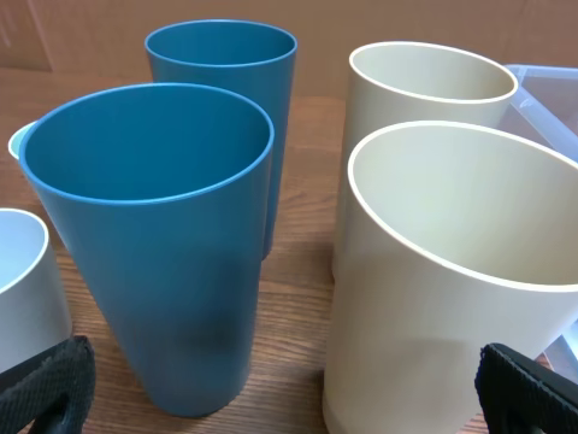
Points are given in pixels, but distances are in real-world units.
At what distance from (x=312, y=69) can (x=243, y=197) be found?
0.496m

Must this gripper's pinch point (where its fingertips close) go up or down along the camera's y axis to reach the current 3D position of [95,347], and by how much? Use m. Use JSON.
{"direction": "down", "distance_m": 0.052}

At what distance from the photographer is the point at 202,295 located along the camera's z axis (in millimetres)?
149

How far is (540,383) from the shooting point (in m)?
0.073

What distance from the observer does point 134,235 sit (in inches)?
4.73

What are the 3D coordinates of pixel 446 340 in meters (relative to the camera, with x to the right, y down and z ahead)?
(0.047, 0.037, 0.117)

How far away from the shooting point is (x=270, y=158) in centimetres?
14.3

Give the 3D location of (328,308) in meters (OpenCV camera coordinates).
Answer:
(0.029, 0.068, 0.291)

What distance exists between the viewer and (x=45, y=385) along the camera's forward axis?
0.076m

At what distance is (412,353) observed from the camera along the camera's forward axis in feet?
0.419

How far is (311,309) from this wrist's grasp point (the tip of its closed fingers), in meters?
0.198

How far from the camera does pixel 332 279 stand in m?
0.312

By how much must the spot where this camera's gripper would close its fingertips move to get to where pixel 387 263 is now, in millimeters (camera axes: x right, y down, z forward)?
(29, -21, 19)

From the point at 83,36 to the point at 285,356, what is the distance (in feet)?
1.895

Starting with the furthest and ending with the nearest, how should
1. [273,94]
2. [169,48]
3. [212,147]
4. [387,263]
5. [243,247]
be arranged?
1. [169,48]
2. [273,94]
3. [212,147]
4. [243,247]
5. [387,263]

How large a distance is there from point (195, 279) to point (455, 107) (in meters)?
0.138

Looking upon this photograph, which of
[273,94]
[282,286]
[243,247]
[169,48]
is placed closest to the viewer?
[243,247]

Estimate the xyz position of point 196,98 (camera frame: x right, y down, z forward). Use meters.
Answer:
(-0.041, -0.053, 0.176)

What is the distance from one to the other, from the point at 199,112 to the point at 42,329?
0.150 meters

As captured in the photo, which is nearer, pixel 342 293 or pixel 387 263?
pixel 387 263

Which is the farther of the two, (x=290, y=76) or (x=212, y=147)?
(x=290, y=76)

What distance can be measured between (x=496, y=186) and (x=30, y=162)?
0.586 feet

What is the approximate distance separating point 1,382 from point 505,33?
626mm

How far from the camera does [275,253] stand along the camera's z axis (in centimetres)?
33.1

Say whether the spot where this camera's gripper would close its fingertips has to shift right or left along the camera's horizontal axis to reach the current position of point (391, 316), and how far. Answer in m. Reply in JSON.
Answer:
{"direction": "right", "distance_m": 0.033}

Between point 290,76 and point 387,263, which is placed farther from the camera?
point 290,76

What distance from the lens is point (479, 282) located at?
3.86 inches
